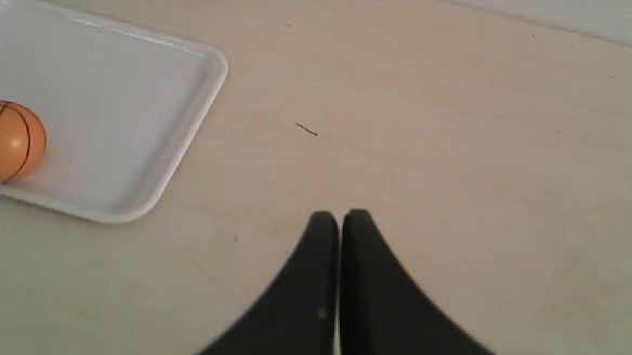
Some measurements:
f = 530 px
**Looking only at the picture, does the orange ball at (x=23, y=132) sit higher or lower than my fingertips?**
In the picture, the orange ball at (x=23, y=132) appears higher than the fingertips.

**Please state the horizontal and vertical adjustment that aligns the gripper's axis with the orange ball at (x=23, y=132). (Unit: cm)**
It's 23.5 cm left and 8.4 cm down.

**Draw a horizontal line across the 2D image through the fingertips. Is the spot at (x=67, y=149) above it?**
Yes.

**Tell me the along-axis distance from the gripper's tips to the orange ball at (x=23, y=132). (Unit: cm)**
Around 26.9 cm forward.

